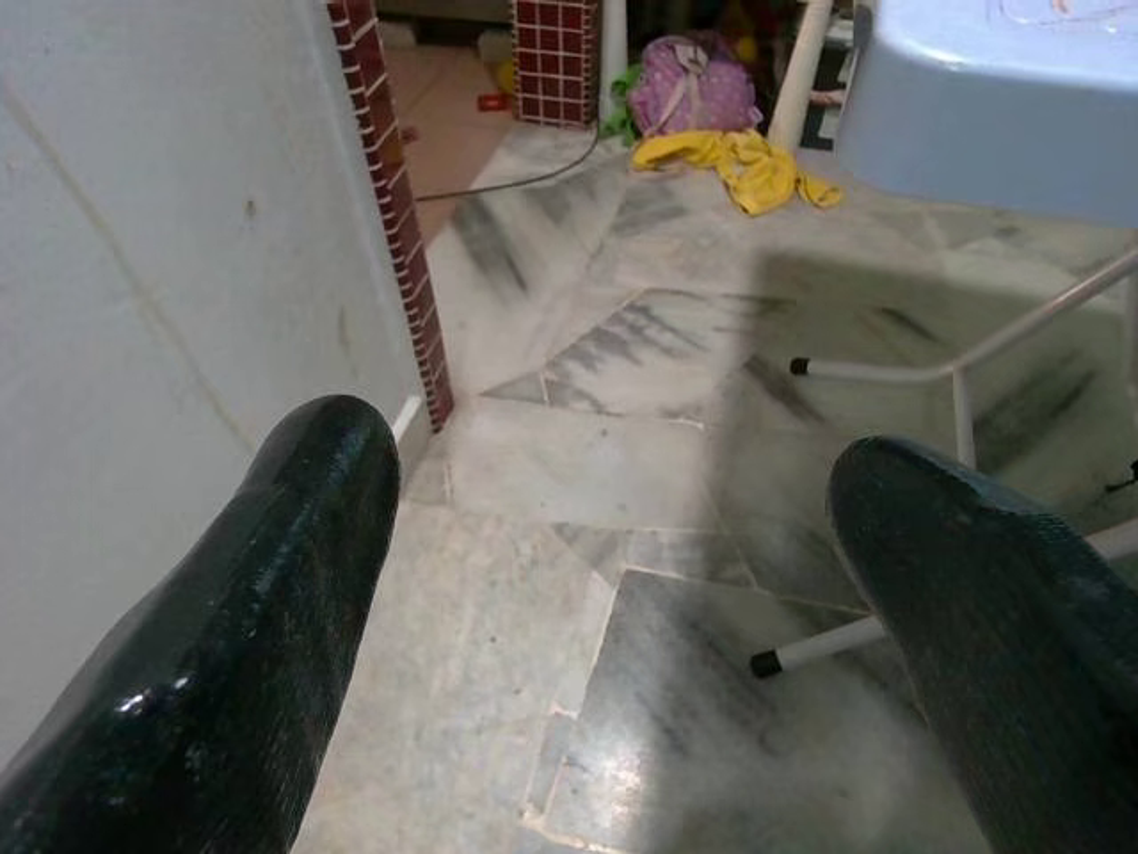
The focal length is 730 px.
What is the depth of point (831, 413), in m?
1.057
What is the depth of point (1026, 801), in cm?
6.6
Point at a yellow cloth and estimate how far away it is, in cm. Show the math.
Position in the image: (760, 177)
Edge pixels: (662, 135), (831, 206)
Span in the image = √((831 - 662)² + (206 - 135)²) = 183 px
Real span ≈ 36.5 cm
Distance = focal length × real span / span in the image = 730 × 36.5 / 183 = 145.6 cm
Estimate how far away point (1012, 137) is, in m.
0.217
